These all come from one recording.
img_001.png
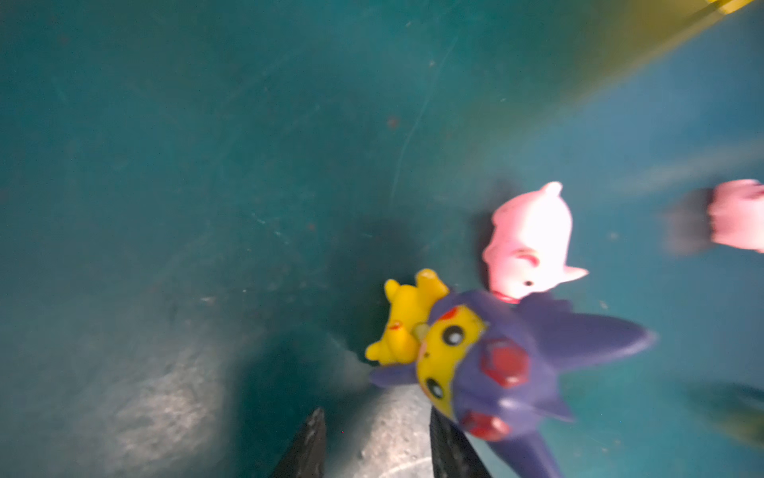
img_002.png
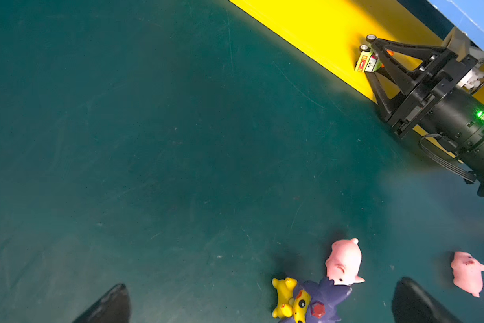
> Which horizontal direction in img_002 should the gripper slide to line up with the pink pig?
right
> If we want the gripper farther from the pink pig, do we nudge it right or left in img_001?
left
